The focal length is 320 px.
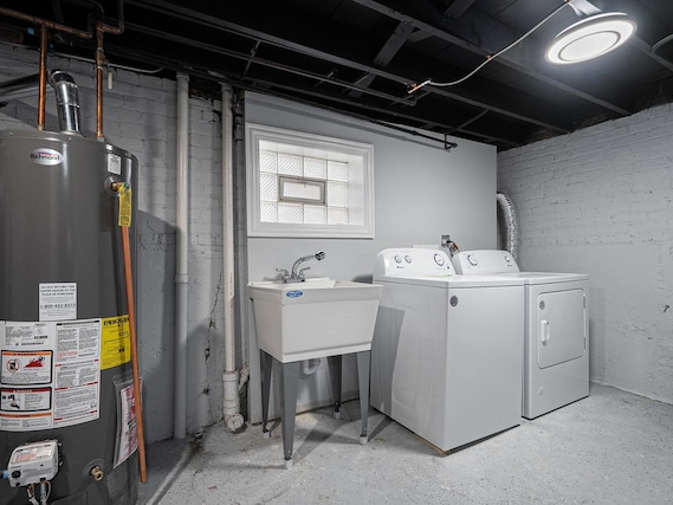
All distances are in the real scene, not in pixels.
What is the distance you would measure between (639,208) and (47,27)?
12.1 ft

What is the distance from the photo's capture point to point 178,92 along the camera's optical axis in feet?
5.87

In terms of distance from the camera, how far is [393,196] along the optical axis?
2510 mm

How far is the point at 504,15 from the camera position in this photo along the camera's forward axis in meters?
1.68

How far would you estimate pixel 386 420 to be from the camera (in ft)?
6.72

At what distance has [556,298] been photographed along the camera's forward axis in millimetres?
2168

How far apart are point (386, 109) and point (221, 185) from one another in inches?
50.2

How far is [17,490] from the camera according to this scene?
1020 mm

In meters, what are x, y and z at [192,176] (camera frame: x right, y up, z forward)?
(-0.88, 0.46, 1.90)

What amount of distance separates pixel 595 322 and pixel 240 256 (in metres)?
2.85

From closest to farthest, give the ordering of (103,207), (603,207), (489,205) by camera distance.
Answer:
1. (103,207)
2. (603,207)
3. (489,205)

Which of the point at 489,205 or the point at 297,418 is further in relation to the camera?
the point at 489,205

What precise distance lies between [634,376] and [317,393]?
2376mm

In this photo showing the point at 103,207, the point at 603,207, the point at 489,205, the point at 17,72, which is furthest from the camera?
the point at 489,205

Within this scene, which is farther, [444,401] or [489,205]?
[489,205]

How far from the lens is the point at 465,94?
7.10 feet

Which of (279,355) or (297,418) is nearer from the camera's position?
(279,355)

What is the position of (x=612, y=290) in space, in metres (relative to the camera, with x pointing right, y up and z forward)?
(2.15, -0.30, 2.57)

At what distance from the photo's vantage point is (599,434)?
1.90 meters

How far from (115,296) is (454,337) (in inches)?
61.3

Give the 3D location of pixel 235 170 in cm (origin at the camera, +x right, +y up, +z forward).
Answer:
(-66, 53, 205)

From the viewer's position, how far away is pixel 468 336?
172 centimetres

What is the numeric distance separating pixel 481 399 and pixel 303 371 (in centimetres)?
106
